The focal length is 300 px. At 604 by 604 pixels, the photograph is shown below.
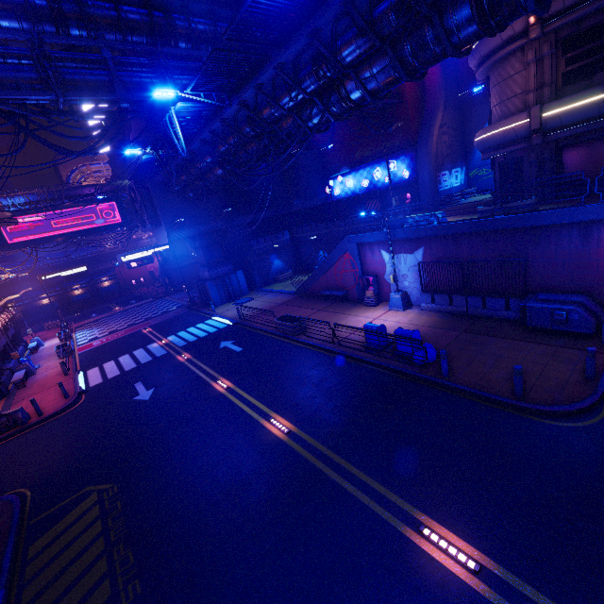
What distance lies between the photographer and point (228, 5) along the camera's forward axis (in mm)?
17000

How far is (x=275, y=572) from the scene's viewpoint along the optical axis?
652cm

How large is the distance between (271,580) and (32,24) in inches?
844

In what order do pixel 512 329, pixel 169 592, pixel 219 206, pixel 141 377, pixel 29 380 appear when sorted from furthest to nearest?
1. pixel 219 206
2. pixel 29 380
3. pixel 141 377
4. pixel 512 329
5. pixel 169 592

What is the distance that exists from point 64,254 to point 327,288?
56.7 metres

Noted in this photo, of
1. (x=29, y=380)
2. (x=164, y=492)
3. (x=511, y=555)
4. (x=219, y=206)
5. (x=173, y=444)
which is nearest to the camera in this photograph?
(x=511, y=555)

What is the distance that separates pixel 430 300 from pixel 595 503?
11428 mm

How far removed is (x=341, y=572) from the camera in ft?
20.4

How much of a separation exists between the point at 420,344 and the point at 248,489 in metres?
7.75

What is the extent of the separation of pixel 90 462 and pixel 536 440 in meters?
15.1

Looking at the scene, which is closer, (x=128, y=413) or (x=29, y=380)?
(x=128, y=413)

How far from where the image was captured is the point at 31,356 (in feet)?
96.5

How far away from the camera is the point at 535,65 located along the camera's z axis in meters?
14.9

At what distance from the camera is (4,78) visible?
40.1 feet

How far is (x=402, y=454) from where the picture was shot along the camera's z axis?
8.60 m

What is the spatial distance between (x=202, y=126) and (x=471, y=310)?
17.0 metres

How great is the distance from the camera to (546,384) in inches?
376

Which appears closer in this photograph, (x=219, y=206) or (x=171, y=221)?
(x=171, y=221)

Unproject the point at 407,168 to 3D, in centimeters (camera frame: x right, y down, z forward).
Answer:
(1001, -1270, 2872)

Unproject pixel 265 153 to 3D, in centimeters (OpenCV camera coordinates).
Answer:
(-205, -840, 1706)

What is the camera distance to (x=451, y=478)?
759 cm

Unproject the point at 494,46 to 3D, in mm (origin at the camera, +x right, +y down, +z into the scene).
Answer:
(10045, -13287, 15719)

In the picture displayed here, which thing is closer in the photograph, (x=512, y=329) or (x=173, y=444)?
(x=173, y=444)
